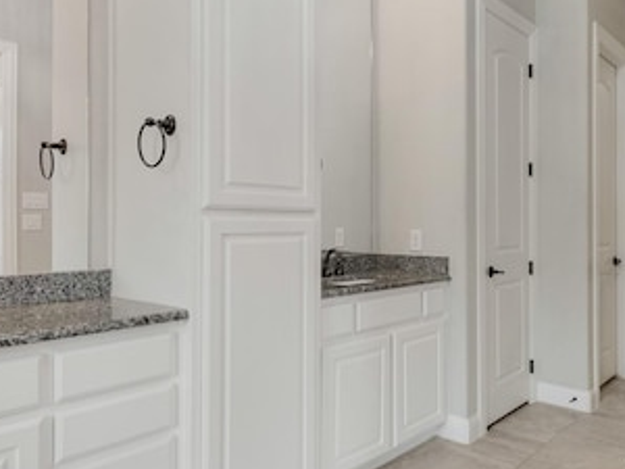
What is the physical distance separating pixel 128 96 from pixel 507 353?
246 centimetres

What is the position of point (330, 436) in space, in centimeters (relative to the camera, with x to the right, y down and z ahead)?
(10, 85, 225)

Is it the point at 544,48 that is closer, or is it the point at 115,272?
the point at 115,272

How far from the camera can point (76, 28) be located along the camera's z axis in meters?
2.07

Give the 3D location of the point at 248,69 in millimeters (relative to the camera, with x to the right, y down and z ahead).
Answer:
(-199, -568, 1857)

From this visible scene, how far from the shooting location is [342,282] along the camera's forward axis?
2.55 meters

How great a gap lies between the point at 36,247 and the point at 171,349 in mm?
658

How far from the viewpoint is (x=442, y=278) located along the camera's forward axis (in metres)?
2.71

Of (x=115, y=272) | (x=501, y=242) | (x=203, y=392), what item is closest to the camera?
(x=203, y=392)

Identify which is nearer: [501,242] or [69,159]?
[69,159]

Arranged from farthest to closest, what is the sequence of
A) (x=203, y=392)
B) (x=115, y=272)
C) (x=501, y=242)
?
(x=501, y=242) > (x=115, y=272) > (x=203, y=392)

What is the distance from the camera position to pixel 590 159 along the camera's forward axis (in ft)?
10.0

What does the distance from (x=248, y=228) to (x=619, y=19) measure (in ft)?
11.0

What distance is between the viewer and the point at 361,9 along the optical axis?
10.4 feet

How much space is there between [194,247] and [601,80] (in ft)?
10.1

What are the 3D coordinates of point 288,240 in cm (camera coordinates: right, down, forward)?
(-7, 2, 198)

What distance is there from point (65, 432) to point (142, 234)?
67 cm

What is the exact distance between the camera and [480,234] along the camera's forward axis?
2.79m

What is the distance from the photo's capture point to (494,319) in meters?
2.95

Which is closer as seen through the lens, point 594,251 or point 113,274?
point 113,274

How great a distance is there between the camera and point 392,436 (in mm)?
2492

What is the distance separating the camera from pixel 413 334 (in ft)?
8.47

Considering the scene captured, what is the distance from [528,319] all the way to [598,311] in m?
0.54
